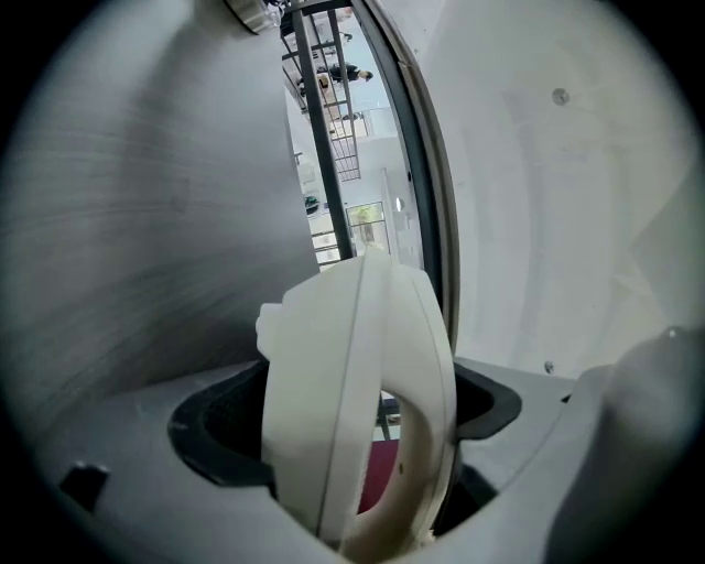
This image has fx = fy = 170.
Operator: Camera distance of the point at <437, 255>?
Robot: It's 331 millimetres away.
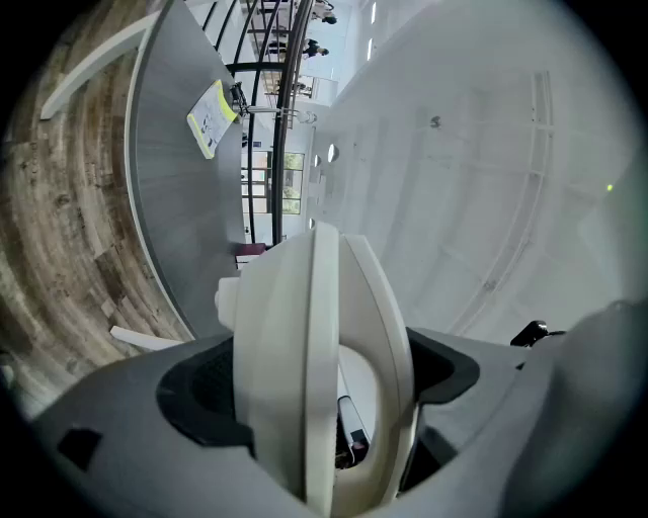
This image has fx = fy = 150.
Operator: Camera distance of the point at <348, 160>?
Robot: It's 5606 millimetres away.
